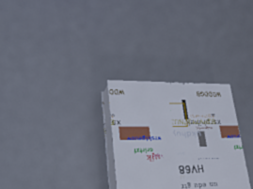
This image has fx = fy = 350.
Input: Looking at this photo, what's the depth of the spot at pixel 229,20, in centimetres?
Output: 43.6
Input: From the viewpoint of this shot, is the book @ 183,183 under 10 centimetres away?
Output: no
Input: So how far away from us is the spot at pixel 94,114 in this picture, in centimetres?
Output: 33.8
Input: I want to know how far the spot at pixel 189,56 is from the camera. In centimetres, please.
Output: 39.7
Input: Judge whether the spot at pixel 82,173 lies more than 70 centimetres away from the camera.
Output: no
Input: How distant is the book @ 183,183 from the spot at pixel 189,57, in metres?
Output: 0.152
